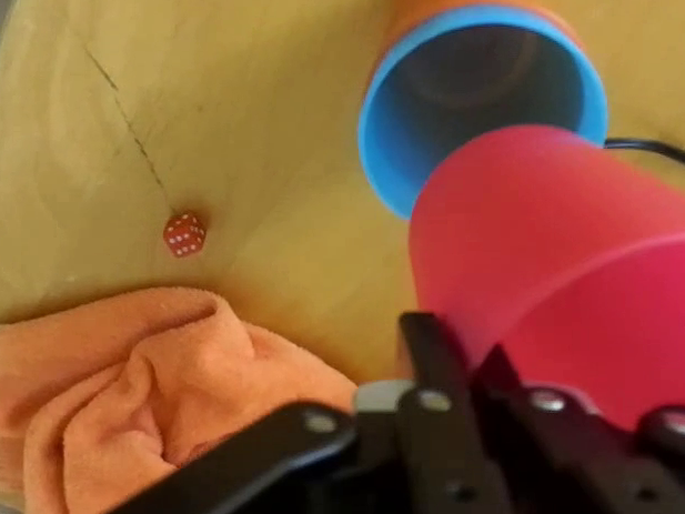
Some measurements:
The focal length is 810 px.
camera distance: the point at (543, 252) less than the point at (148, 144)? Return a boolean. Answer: True
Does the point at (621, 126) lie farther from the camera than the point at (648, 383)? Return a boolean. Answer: True
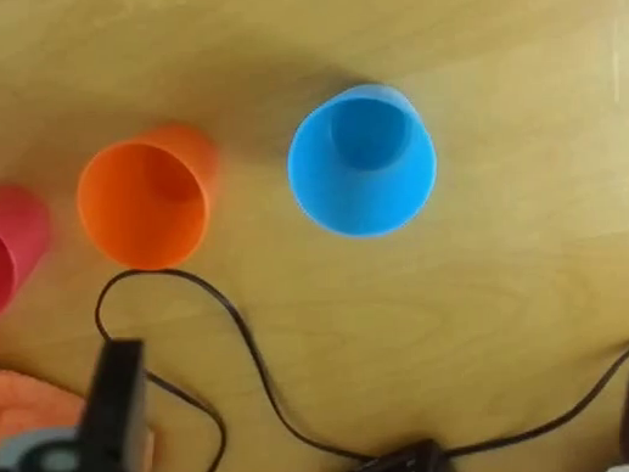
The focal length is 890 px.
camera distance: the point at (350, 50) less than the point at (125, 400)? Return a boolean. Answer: False
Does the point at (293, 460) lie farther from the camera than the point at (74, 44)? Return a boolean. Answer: True
